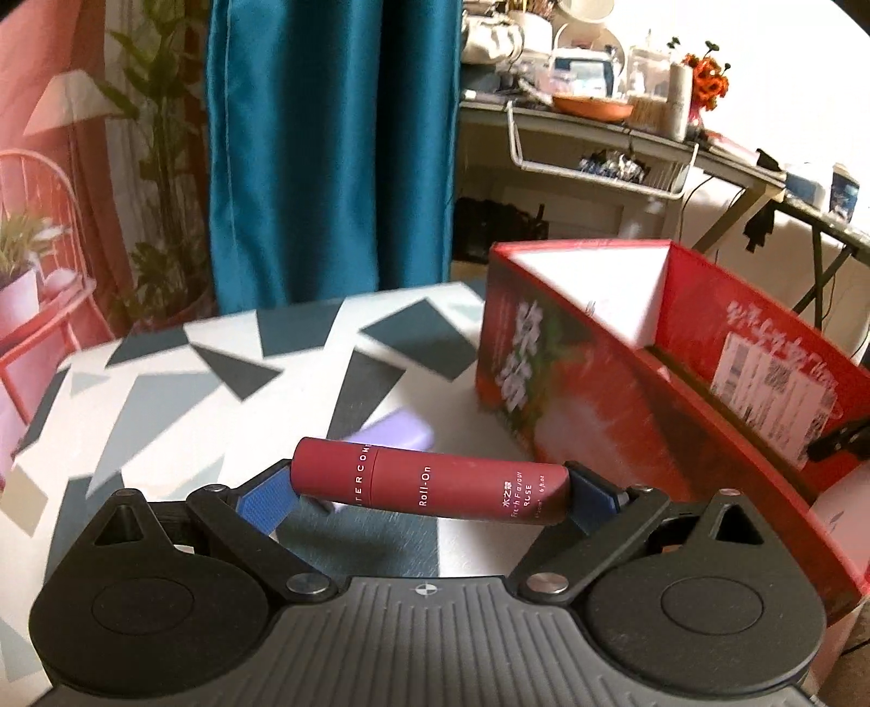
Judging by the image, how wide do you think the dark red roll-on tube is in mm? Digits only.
21

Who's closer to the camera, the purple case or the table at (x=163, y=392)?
purple case

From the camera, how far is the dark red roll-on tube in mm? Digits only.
126

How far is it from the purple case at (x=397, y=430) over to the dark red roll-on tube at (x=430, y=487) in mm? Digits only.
140

